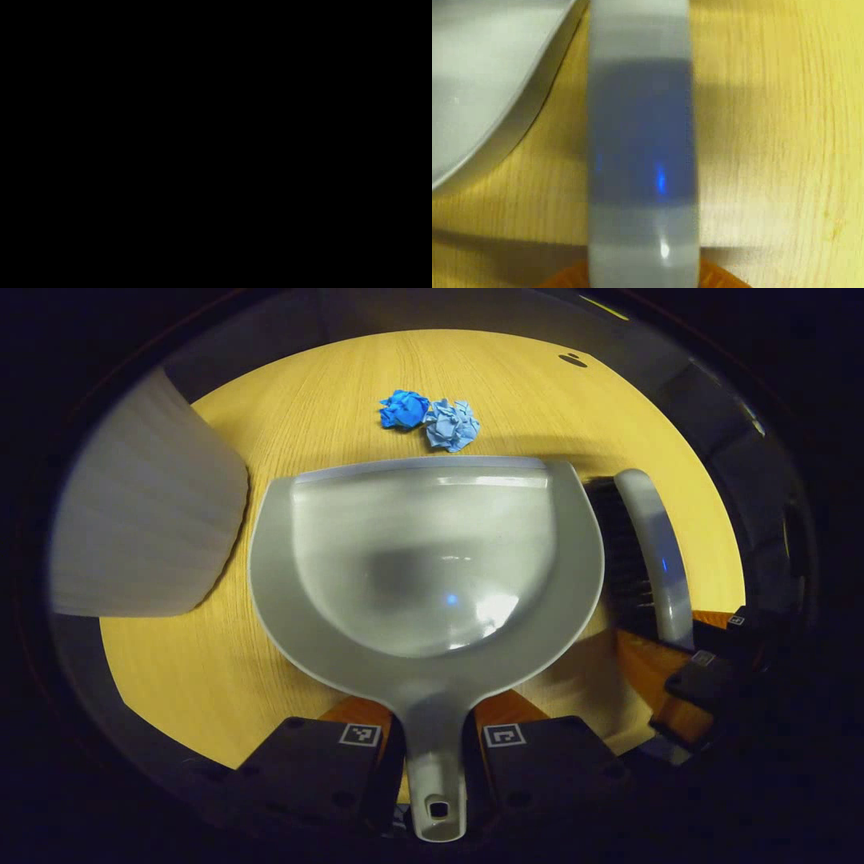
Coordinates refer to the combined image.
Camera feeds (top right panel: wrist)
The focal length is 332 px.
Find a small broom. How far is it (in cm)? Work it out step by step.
Location: (642, 150)
Endpoints: (589, 236), (697, 235)
Size in pixels = √((697 − 589)² + (236 − 235)²) = 108 px
Physical size ≈ 3.5 cm
Depth = focal length × physical size / size in pixels = 332 × 3.5 / 108 = 10.8 cm
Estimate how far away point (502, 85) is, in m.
0.168
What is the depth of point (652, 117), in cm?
10.0
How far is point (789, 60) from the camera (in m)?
0.153
